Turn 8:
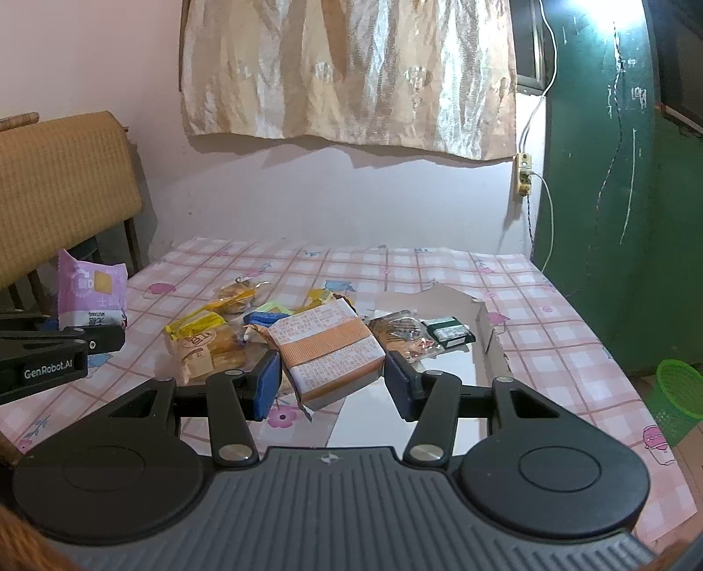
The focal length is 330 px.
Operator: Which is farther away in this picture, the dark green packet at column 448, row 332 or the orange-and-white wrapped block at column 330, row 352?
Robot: the dark green packet
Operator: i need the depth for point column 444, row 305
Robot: 48.1 centimetres
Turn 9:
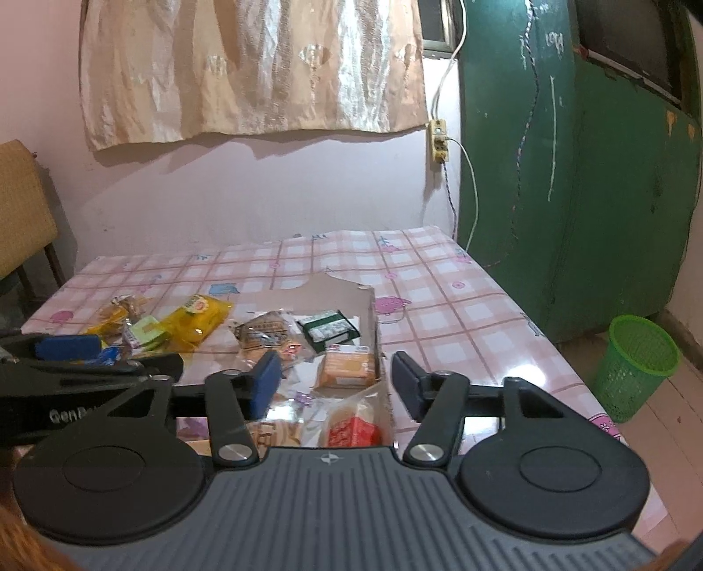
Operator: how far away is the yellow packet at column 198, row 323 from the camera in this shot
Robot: 38.2 centimetres
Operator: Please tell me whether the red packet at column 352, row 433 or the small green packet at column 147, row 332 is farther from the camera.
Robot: the small green packet
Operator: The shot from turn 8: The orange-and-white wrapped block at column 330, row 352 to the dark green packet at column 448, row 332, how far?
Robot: 31.7 centimetres
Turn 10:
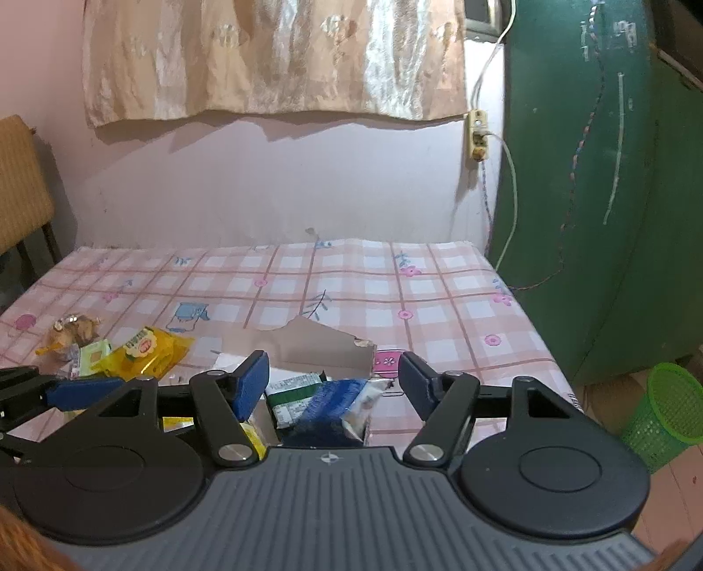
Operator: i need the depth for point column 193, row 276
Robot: 47.9 centimetres
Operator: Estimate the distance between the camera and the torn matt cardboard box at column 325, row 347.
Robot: 30.7 centimetres
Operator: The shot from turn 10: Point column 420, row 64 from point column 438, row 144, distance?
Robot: 25.9 centimetres
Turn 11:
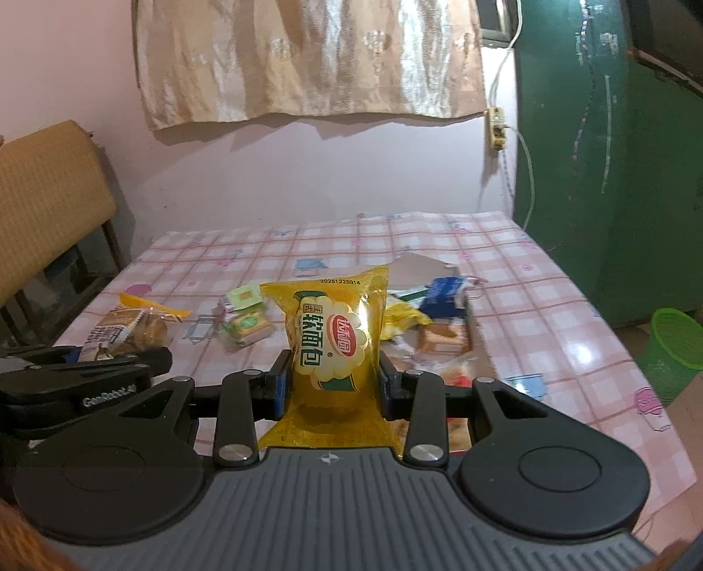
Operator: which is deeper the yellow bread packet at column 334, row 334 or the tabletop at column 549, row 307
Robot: the tabletop
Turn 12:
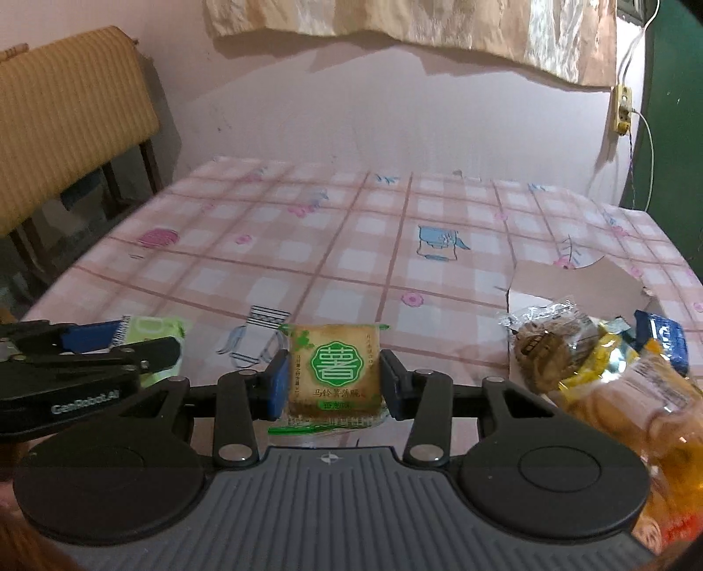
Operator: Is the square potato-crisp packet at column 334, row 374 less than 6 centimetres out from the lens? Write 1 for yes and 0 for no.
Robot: 0
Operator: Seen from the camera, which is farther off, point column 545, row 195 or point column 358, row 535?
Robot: point column 545, row 195
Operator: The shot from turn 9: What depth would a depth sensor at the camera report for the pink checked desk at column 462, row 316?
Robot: 40.8 centimetres
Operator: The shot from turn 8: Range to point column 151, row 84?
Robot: 101.6 centimetres
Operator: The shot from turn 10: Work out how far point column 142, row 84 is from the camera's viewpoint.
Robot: 70.8 centimetres
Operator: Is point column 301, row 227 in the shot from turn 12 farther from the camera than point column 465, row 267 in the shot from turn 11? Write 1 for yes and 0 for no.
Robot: 0
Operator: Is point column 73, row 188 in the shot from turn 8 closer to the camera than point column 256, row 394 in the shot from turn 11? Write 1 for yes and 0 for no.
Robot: 0
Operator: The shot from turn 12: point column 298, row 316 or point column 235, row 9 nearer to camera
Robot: point column 298, row 316
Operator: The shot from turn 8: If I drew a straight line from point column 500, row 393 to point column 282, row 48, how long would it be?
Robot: 123.3 centimetres
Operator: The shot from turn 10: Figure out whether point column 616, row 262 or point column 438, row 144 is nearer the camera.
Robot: point column 616, row 262
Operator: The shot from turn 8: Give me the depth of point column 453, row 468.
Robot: 5.3 centimetres
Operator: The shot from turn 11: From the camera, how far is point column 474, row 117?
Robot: 99.7 centimetres
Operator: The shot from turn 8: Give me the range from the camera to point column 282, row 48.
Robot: 93.5 centimetres
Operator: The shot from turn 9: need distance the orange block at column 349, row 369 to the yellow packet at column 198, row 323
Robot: 20.2 centimetres
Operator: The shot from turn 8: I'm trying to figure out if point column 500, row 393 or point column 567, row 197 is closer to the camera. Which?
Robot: point column 500, row 393
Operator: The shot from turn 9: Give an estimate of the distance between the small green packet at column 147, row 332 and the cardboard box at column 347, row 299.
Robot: 27.8 centimetres
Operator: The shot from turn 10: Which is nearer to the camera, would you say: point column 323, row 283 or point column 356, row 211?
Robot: point column 323, row 283
